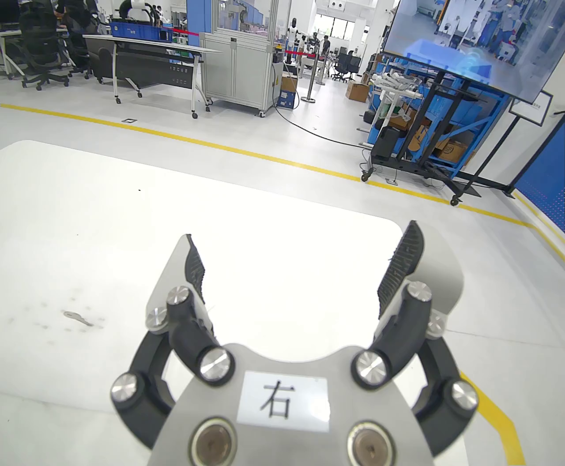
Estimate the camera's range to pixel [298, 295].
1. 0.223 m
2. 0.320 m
2.
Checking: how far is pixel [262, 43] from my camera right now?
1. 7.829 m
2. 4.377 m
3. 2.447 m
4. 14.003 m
3.
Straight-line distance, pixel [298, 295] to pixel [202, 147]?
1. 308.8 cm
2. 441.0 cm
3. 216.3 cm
3.
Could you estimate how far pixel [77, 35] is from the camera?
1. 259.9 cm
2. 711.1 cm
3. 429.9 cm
1.
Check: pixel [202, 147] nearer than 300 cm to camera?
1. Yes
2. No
1.
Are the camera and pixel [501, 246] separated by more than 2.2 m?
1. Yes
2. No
2.
